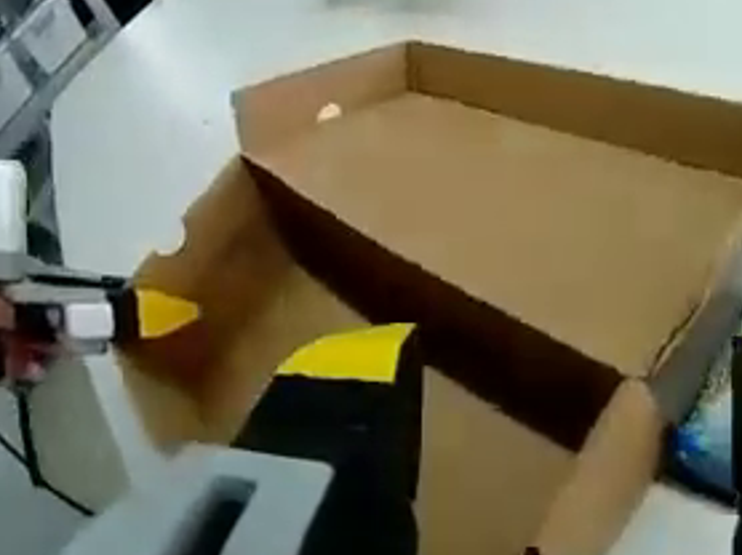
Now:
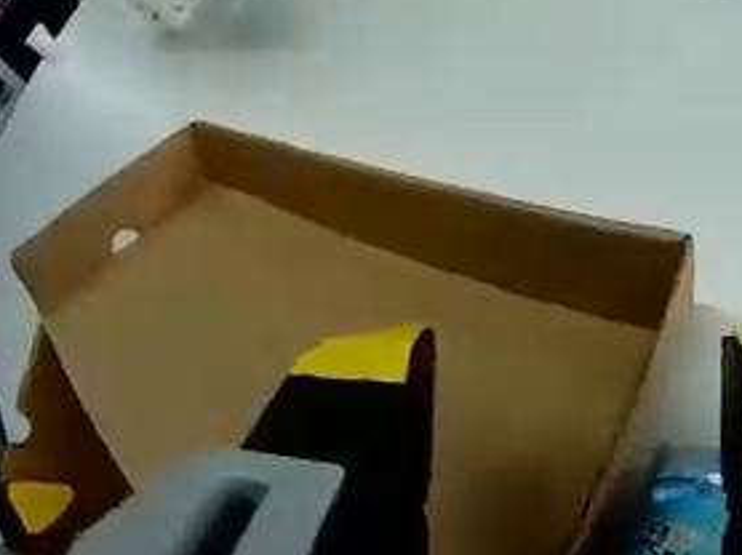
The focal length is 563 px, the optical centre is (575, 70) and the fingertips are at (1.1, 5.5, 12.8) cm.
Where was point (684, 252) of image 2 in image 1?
out of view
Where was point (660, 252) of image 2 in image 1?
out of view
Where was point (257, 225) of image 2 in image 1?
[439, 120]
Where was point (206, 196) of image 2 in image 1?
[401, 97]
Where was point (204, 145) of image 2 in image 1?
[415, 57]
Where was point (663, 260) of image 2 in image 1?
out of view
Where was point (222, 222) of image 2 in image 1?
[408, 118]
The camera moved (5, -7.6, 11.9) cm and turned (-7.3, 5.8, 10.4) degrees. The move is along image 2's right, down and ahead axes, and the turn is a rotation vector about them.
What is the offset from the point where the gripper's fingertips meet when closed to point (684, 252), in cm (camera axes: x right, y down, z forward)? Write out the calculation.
Same point in image 1: out of view, so can't triangulate
Depth ≈ 15.1 cm
Right of the camera ≈ 3.1 cm
Down from the camera ≈ 5.1 cm
From the fingertips = (right, down, depth) - fingertips = (3.1, 5.1, 15.1) - (1.1, 5.5, 12.8) = (2.0, -0.4, 2.3) cm
Would the fingertips close on that exact spot? no
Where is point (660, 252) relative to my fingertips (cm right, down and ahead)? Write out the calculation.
Same point in image 1: out of view, so can't triangulate
Depth ≈ 15.7 cm
Right of the camera ≈ 2.5 cm
Down from the camera ≈ 5.3 cm
From the fingertips = (right, down, depth) - fingertips = (2.5, 5.3, 15.7) - (1.1, 5.5, 12.8) = (1.4, -0.2, 2.9) cm
Would the fingertips close on that exact spot? no
